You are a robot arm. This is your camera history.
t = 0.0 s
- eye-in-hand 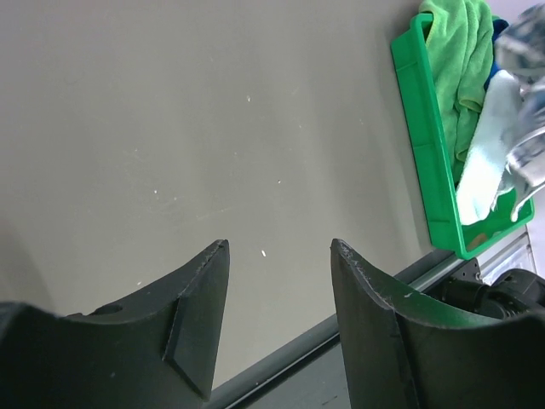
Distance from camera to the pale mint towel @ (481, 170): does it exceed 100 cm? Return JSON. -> {"result": false}
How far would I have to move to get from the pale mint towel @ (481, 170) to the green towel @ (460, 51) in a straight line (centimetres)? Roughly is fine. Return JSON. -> {"result_cm": 18}
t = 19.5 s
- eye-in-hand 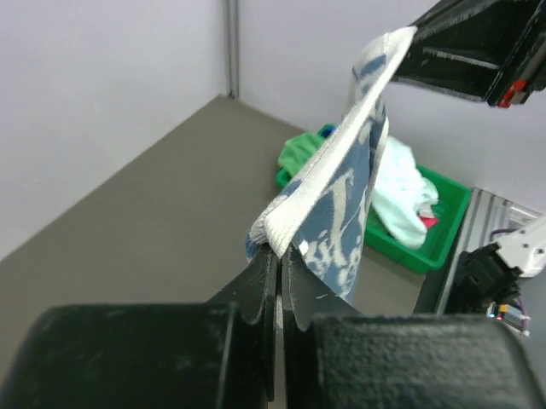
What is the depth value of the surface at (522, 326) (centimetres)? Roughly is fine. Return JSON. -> {"result_cm": 61}
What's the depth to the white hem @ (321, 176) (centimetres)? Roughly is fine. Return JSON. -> {"result_cm": 14}
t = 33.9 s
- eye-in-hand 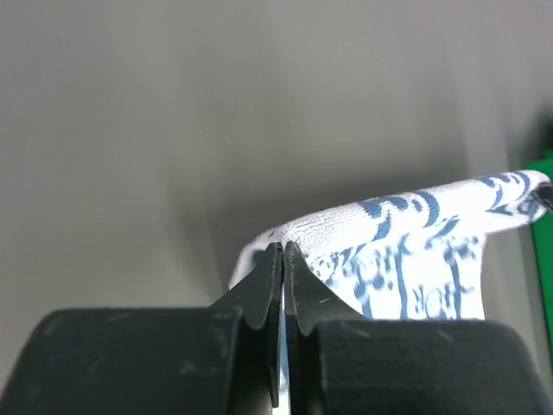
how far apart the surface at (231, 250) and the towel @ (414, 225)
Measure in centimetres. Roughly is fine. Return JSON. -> {"result_cm": 11}
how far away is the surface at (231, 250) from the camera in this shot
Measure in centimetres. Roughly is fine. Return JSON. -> {"result_cm": 21}
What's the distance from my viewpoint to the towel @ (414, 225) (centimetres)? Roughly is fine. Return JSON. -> {"result_cm": 19}
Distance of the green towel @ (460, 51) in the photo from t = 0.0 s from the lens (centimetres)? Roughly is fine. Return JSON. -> {"result_cm": 49}
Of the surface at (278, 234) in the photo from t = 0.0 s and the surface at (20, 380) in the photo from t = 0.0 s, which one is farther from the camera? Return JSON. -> {"result": "surface at (278, 234) in the photo from t = 0.0 s"}
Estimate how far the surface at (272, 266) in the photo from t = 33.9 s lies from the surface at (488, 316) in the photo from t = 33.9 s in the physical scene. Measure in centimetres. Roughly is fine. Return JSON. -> {"result_cm": 34}
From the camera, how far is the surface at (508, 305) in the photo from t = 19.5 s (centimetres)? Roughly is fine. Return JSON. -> {"result_cm": 64}
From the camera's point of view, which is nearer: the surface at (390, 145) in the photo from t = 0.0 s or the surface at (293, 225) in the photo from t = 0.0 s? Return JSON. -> {"result": "surface at (293, 225) in the photo from t = 0.0 s"}
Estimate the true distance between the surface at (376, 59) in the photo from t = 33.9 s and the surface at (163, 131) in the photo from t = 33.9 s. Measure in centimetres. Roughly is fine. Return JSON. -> {"result_cm": 19}
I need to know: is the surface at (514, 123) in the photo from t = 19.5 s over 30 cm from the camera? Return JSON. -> {"result": true}
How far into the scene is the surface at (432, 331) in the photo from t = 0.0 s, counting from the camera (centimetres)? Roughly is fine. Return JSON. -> {"result_cm": 5}
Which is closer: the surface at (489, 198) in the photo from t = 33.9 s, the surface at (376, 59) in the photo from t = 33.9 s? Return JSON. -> {"result": "surface at (489, 198) in the photo from t = 33.9 s"}
